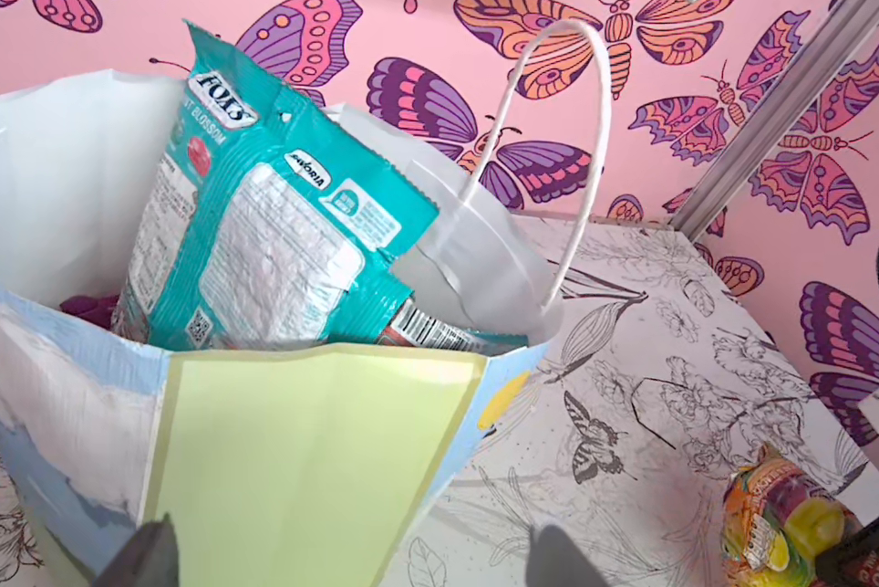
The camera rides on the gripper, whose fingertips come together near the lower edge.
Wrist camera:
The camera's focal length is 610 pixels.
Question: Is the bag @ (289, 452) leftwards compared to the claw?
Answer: Yes

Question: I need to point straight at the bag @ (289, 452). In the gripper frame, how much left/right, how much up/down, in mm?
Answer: It's 18 millimetres to the left and 73 millimetres down in the gripper's frame.

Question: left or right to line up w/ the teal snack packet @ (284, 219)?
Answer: Left, as far as I can tell.

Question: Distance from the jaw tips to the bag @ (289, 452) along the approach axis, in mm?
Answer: 89 millimetres or so.

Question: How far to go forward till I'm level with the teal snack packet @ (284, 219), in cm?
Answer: 12.8 centimetres or so.

